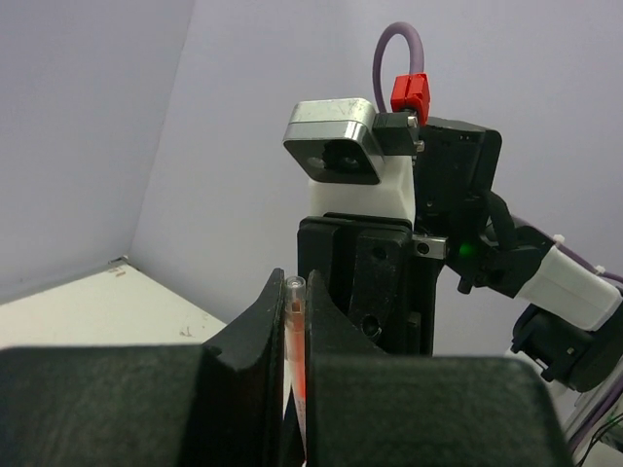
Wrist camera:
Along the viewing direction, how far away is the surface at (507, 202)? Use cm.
67.6 cm.

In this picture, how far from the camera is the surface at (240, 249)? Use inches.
34.6 in.

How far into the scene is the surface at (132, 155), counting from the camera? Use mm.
819 mm.

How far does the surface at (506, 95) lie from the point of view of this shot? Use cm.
64.3 cm.

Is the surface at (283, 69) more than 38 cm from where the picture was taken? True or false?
True.

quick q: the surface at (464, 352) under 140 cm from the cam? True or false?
True.

